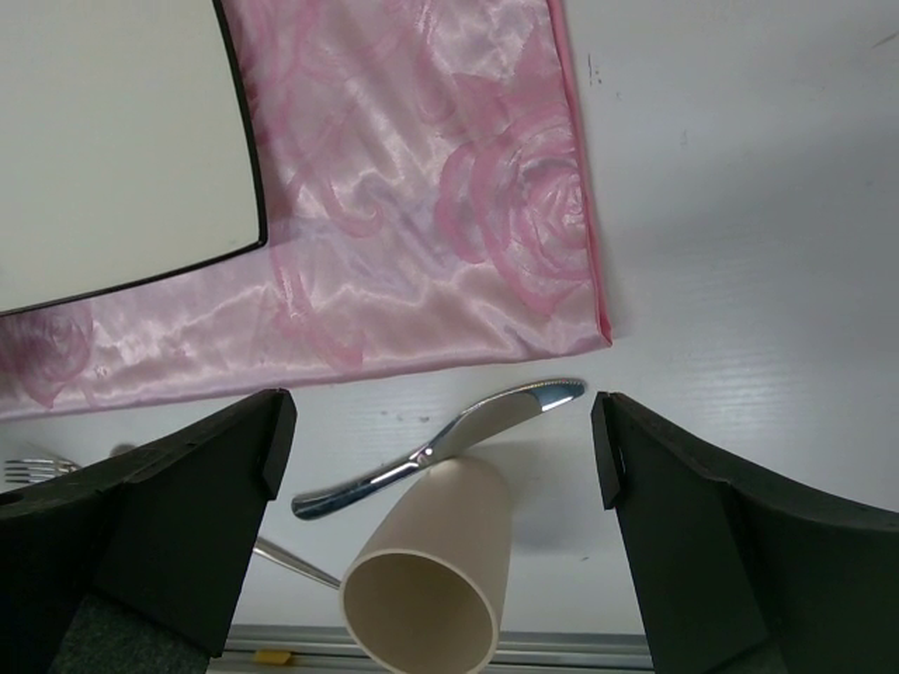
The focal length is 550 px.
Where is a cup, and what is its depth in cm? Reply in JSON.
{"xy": [423, 590], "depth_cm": 30.0}
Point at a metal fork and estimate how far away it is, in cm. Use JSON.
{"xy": [20, 471], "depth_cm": 44.9}
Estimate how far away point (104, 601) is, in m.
0.077
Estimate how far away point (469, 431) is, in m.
0.335
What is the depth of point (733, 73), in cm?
24.5
